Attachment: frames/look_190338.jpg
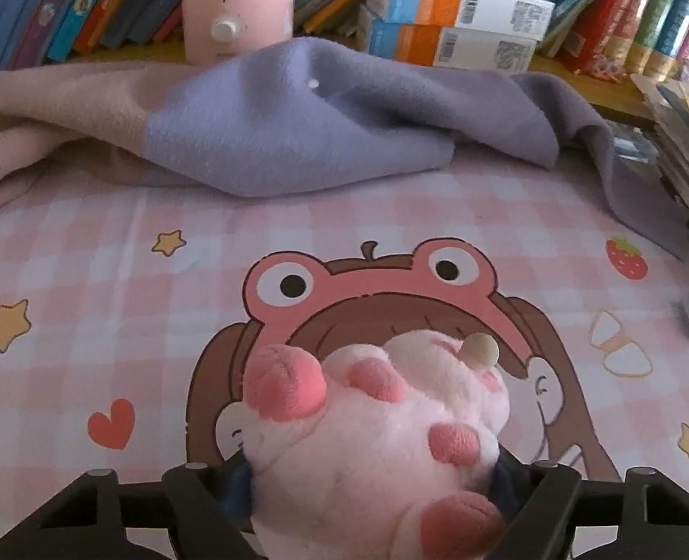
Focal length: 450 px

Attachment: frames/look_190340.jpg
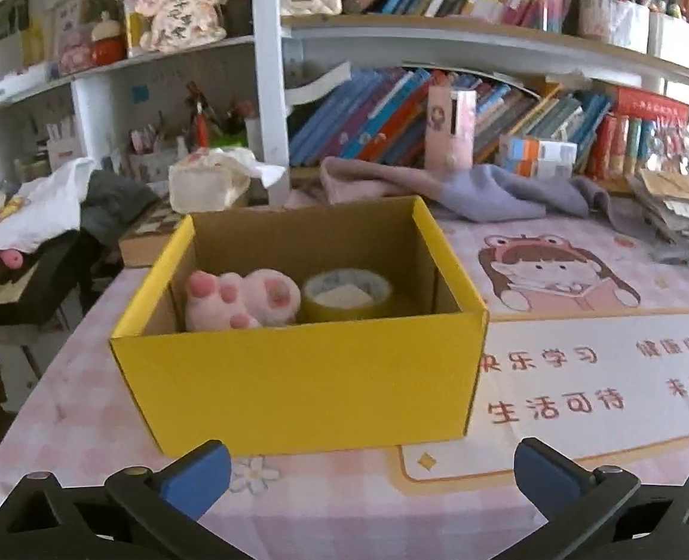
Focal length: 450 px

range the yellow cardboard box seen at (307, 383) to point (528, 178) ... 595mm
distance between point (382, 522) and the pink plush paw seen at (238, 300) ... 216mm
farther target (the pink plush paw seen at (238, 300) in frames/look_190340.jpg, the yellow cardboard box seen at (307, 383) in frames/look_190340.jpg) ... the pink plush paw
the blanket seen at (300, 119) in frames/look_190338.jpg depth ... 244mm
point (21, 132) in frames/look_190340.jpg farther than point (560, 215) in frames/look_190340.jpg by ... 235mm
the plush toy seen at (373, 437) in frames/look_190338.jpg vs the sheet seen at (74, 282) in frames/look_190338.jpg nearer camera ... the plush toy
